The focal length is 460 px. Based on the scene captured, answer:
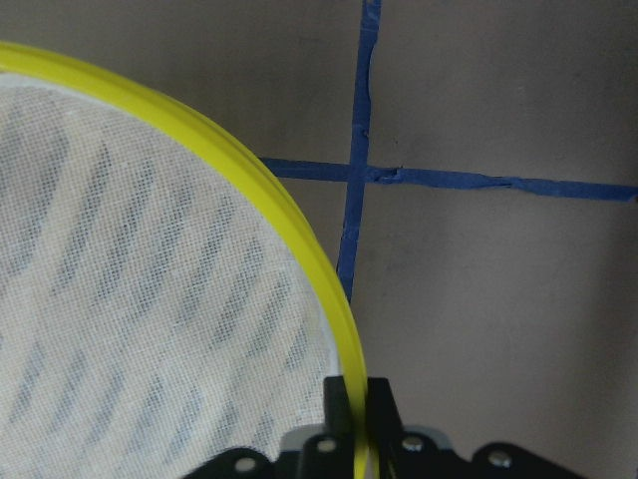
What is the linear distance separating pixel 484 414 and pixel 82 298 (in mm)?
258

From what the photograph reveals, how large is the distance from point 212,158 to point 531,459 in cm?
10.4

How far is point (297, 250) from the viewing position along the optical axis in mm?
124

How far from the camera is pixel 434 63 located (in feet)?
0.826

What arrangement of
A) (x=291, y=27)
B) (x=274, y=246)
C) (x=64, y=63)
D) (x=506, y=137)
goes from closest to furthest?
(x=64, y=63)
(x=274, y=246)
(x=291, y=27)
(x=506, y=137)

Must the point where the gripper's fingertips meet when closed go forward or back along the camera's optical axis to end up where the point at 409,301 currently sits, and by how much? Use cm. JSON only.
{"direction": "forward", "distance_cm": 12.2}

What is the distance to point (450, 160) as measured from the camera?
265 millimetres

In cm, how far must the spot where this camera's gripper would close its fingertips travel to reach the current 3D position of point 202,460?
6.2

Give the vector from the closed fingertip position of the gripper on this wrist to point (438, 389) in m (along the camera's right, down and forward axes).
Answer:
(0.064, 0.039, 0.138)

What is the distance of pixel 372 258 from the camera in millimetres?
274

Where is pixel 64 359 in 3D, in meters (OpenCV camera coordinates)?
(-0.092, 0.043, 0.166)

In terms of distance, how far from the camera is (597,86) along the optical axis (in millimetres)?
264

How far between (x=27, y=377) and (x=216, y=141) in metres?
0.120

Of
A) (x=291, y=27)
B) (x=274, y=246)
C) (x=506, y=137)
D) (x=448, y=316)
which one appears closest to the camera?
(x=274, y=246)

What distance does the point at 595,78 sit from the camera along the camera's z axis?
0.263 metres

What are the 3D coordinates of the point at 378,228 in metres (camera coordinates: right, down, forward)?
(0.033, -0.007, 0.270)

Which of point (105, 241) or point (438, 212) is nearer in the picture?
point (105, 241)

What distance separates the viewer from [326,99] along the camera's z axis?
25.1 centimetres

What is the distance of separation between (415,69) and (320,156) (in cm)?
6.9

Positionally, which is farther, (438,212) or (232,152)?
(438,212)

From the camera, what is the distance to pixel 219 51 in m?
0.240

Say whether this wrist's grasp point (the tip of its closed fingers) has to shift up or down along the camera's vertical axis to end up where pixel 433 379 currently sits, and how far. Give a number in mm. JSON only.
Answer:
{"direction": "down", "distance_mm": 32}

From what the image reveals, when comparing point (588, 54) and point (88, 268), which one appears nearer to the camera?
point (88, 268)

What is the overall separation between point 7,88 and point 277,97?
0.136 m

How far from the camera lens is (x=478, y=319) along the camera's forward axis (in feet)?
0.950

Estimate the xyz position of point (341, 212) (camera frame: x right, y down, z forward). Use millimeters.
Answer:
(12, -16, 265)

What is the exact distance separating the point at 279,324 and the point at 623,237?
24.0 centimetres
